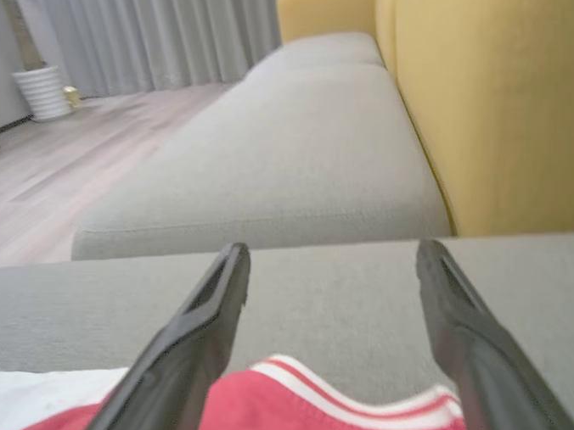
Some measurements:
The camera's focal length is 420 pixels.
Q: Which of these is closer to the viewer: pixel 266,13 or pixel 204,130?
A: pixel 204,130
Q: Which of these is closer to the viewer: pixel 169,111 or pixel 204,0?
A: pixel 169,111
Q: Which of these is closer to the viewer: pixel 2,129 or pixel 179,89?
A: pixel 2,129
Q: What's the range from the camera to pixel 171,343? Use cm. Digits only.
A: 8
